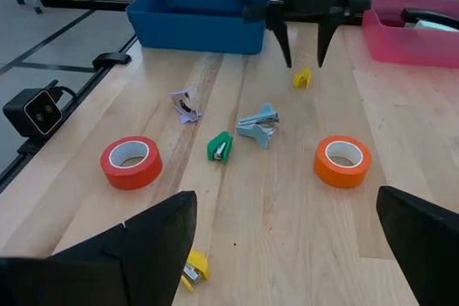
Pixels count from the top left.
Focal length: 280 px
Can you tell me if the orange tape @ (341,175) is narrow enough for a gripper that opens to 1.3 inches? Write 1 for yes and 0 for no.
0

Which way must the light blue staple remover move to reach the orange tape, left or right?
right

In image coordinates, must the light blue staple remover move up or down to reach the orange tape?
down

